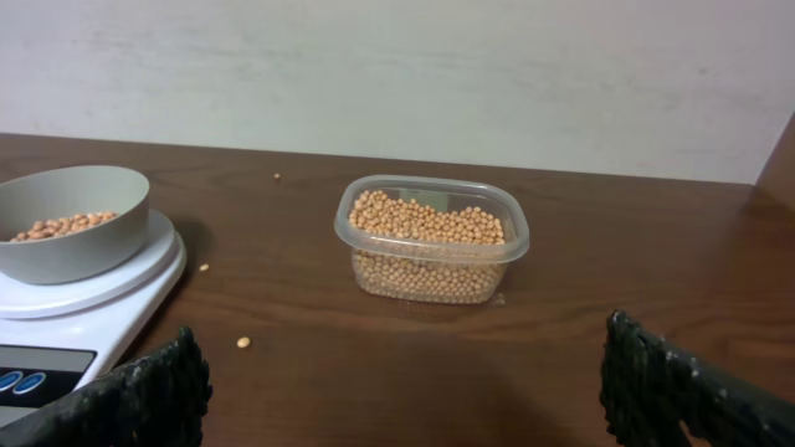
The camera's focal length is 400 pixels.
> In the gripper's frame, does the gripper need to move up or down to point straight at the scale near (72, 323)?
In gripper coordinates, pointing straight at the scale near (72, 323) requires the gripper to move down.
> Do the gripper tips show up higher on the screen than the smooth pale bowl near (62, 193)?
No.
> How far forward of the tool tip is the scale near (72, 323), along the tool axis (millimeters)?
About 150 millimeters.
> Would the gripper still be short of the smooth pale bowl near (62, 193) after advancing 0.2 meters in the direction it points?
yes
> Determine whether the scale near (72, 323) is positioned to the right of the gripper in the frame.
no
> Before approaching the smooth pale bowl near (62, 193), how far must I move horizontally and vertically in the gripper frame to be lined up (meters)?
Shift 0.283 meters to the left and 0.047 meters down.
